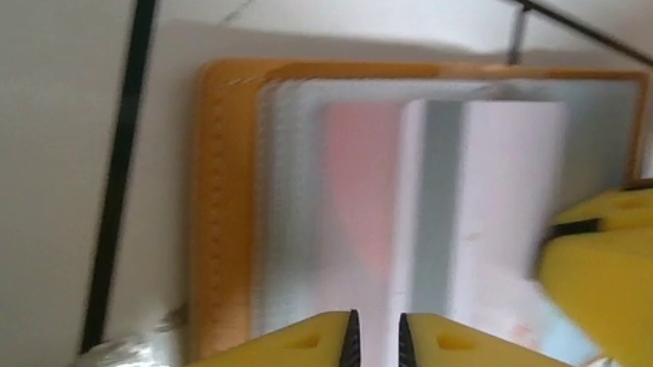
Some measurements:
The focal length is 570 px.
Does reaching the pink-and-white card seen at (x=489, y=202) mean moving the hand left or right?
right
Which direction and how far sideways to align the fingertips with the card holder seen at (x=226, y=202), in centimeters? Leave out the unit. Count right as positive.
-2.6
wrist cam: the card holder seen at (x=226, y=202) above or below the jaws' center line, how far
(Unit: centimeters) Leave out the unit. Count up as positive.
1.9
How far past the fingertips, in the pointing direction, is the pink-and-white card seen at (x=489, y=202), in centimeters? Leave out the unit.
4.6
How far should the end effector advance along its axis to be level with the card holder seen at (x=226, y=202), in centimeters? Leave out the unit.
1.2
